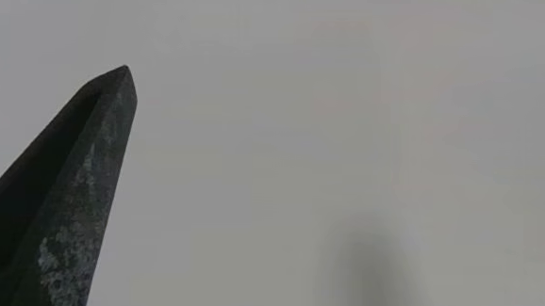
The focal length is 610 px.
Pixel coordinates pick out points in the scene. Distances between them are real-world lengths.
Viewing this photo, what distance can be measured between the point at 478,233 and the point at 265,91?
0.330 ft

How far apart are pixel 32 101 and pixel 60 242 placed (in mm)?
185

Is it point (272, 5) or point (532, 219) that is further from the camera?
point (272, 5)

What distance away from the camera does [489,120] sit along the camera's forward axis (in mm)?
227

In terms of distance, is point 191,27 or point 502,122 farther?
point 191,27

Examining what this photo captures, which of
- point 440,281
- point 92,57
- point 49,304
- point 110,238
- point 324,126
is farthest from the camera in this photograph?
point 92,57

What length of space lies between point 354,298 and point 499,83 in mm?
112

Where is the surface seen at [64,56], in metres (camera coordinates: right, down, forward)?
(-0.092, -0.043, 0.273)

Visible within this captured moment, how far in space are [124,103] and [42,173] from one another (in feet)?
0.09

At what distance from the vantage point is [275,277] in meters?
0.19

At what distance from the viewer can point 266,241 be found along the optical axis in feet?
0.66

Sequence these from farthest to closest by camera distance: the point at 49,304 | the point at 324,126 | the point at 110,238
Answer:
the point at 324,126 > the point at 110,238 > the point at 49,304

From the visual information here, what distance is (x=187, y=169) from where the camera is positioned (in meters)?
0.22

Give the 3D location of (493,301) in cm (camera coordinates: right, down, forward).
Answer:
(6.6, 4.4, 18.0)

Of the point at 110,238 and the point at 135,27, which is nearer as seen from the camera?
the point at 110,238

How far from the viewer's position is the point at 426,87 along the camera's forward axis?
0.24 m

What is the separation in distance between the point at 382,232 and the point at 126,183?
0.09 m

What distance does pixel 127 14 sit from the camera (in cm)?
29.0

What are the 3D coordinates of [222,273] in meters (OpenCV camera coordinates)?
(-0.015, 0.037, 0.195)

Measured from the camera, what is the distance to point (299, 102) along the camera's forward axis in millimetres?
242

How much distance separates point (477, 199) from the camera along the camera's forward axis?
204mm

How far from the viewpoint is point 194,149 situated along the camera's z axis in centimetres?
23.0

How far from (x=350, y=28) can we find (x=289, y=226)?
10.8 centimetres
